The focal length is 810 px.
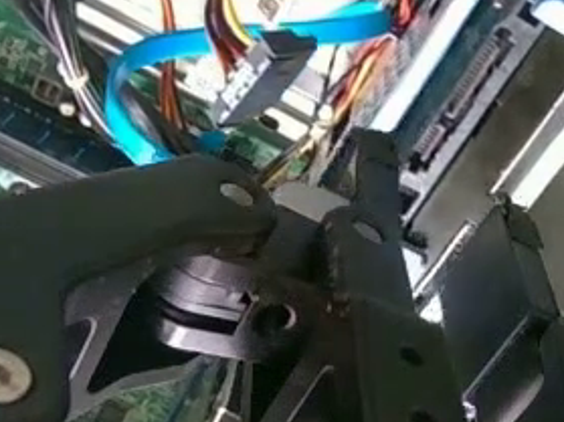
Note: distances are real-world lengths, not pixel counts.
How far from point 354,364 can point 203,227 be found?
28 mm

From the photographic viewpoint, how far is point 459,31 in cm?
18.9

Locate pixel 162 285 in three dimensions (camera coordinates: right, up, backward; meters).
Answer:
(-0.015, -0.010, -0.106)

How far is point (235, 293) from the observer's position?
10.6cm

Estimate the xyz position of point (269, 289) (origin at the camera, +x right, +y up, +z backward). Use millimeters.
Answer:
(-1, -10, -106)

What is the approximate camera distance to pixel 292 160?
0.984 ft

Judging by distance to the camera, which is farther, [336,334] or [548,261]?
[548,261]

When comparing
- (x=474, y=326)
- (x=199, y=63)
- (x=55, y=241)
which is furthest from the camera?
(x=199, y=63)

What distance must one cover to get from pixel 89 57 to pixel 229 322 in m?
0.195

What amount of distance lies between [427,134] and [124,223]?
0.378 ft

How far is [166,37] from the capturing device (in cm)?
22.7

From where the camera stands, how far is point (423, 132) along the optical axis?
0.643 feet

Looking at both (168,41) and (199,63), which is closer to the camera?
(168,41)

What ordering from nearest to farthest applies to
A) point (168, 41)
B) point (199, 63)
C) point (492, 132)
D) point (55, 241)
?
1. point (55, 241)
2. point (492, 132)
3. point (168, 41)
4. point (199, 63)

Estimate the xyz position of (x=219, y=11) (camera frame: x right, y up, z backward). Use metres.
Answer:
(-0.014, 0.046, -0.192)

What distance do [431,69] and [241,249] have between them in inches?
3.99

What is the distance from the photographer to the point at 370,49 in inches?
10.57

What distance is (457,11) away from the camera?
7.24 inches

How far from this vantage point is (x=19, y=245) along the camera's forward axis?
8.4cm

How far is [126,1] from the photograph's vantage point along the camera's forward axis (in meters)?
0.342

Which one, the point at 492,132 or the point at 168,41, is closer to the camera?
the point at 492,132

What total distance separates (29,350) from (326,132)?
0.215m

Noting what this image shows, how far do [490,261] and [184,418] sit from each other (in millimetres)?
273
